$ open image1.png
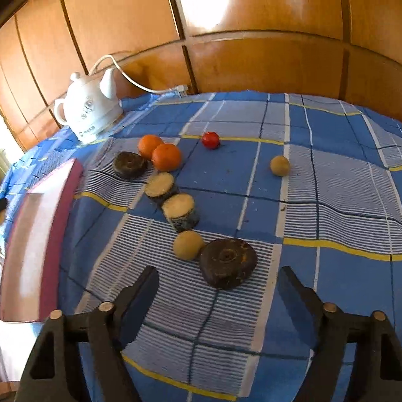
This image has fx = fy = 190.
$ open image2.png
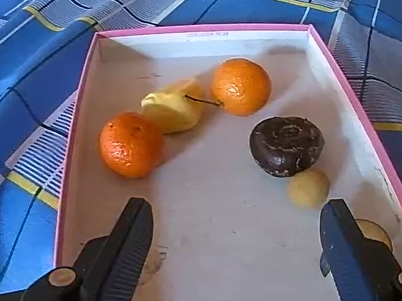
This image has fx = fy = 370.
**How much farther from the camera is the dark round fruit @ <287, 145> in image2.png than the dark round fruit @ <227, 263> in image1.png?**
78 millimeters

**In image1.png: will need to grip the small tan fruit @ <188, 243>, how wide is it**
24 millimeters

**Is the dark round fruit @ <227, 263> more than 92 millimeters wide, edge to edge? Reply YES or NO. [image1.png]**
NO

